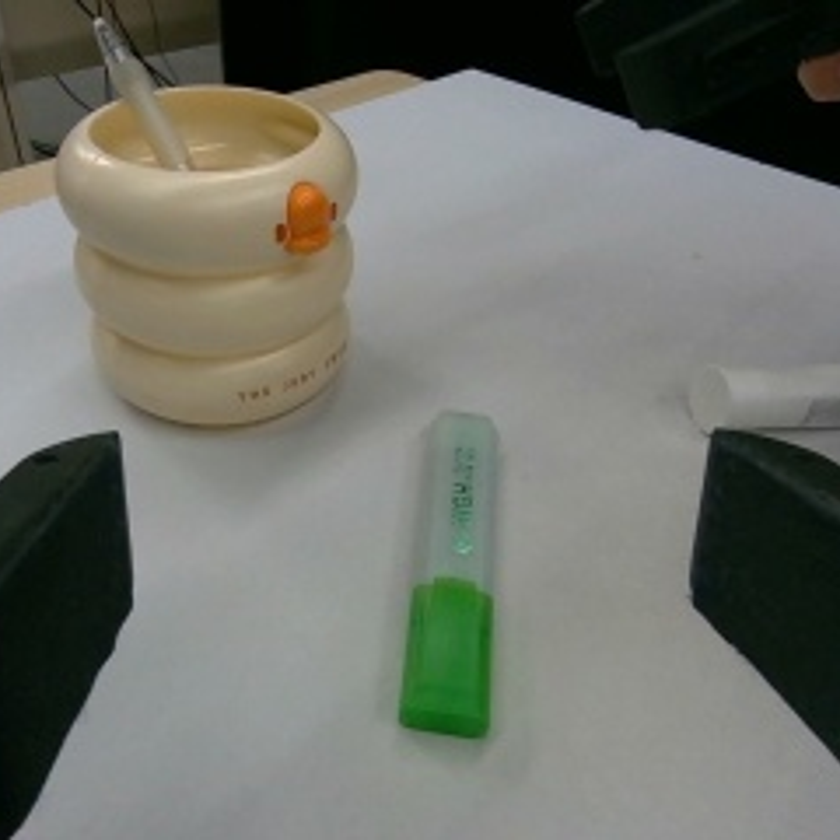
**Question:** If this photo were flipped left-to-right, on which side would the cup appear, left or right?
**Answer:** Right.

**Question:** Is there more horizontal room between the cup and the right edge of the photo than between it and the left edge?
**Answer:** Yes.

